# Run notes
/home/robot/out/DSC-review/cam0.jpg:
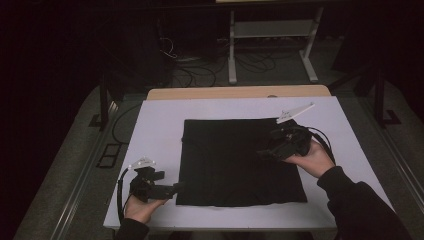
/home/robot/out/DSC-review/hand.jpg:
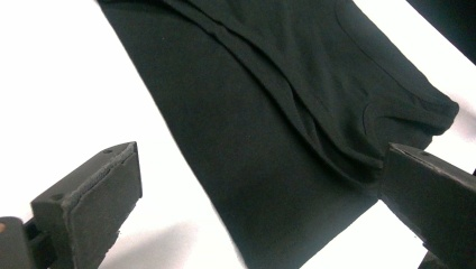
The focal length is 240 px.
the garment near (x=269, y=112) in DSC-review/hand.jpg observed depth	19.4 centimetres
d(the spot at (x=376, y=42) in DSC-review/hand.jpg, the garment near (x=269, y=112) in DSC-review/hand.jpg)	25.3 centimetres
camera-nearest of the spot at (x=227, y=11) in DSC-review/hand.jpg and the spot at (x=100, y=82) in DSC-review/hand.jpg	The spot at (x=100, y=82) in DSC-review/hand.jpg
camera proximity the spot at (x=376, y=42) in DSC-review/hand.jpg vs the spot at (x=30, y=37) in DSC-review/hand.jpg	The spot at (x=30, y=37) in DSC-review/hand.jpg
